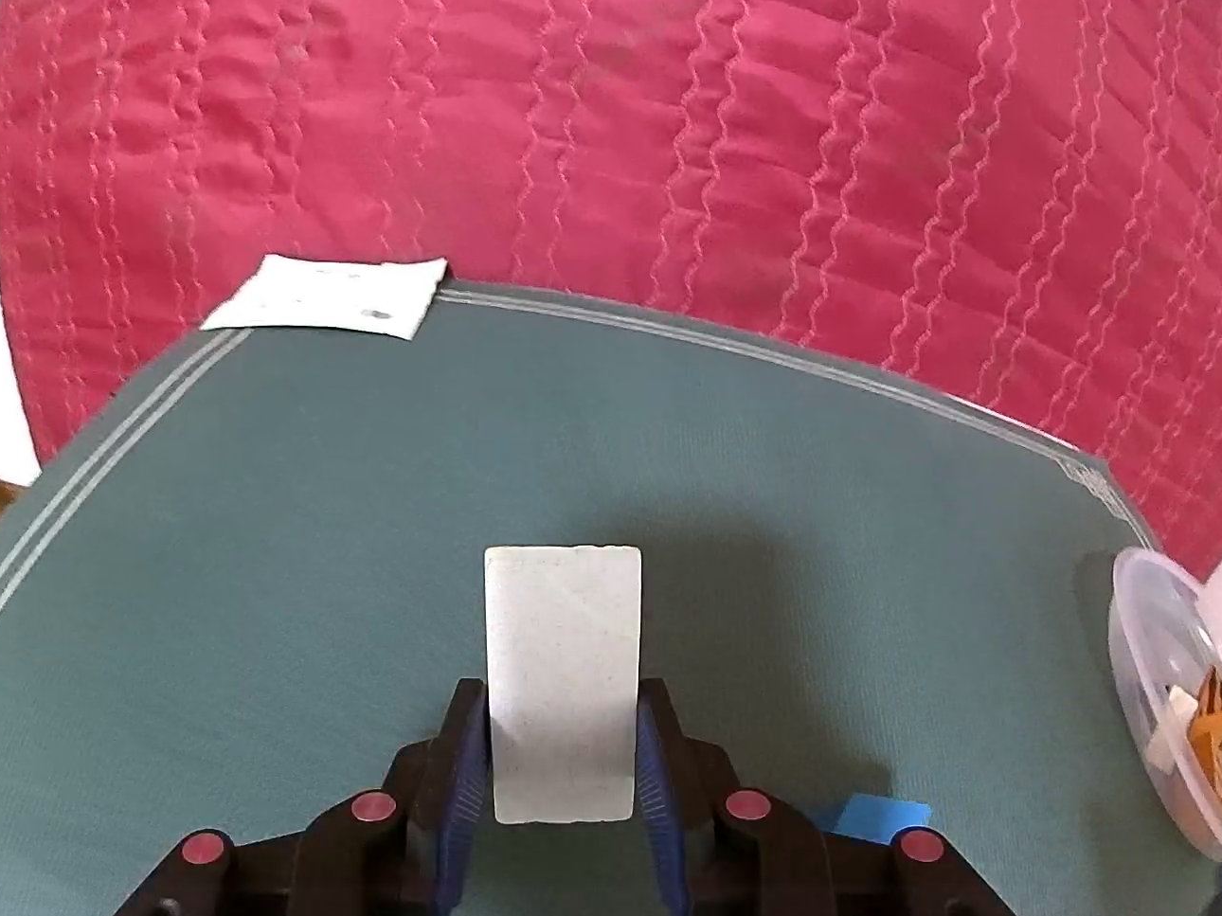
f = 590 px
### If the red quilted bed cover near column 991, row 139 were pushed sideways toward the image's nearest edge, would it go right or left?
Right.

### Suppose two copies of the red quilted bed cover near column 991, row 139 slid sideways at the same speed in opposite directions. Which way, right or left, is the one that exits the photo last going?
Left.

